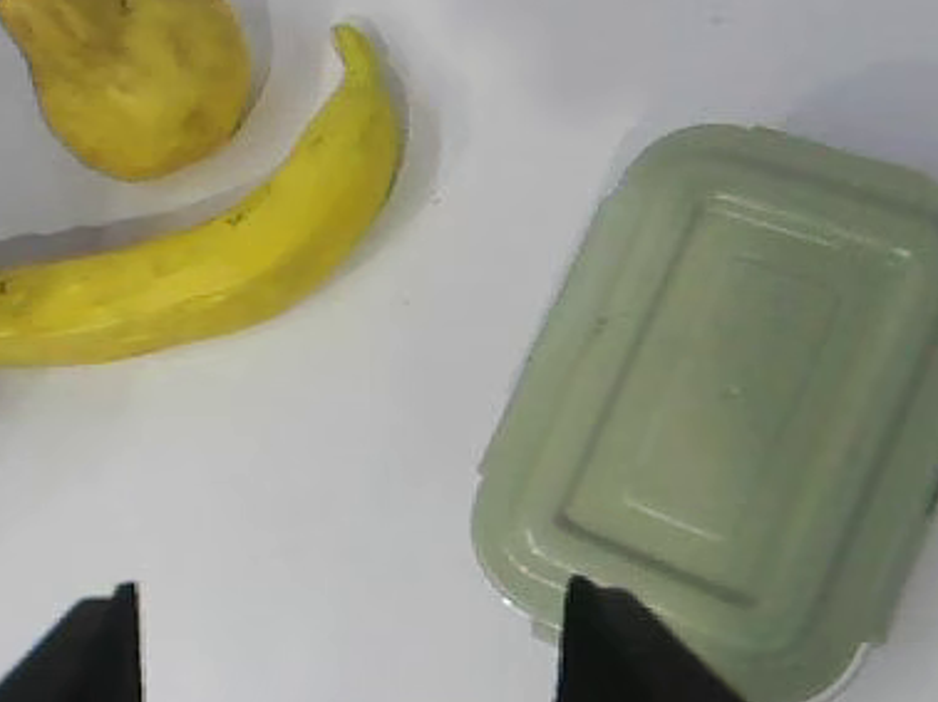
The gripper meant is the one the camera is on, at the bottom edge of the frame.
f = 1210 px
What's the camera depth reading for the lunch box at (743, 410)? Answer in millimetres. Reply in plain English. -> Around 311 mm.
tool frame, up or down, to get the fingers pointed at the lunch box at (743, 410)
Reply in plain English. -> Shift down.
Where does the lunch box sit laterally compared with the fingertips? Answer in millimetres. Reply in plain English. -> I'd say 105 mm right.
